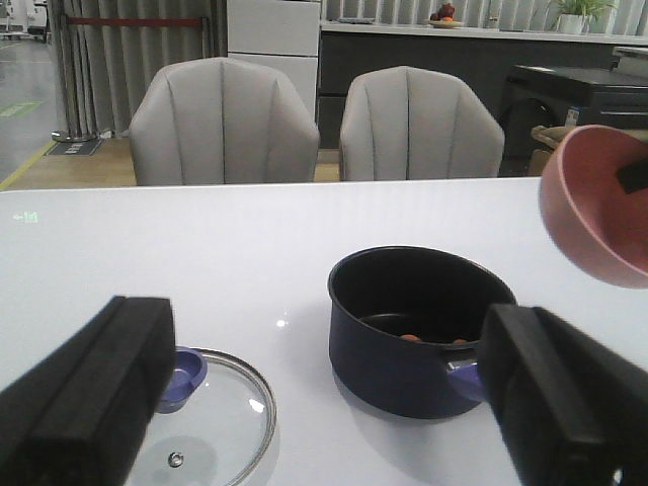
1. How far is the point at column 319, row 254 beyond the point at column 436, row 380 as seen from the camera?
0.30 metres
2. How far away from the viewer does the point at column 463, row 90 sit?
1.44 metres
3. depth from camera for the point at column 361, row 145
1.34 metres
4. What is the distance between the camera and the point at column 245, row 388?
0.46 metres
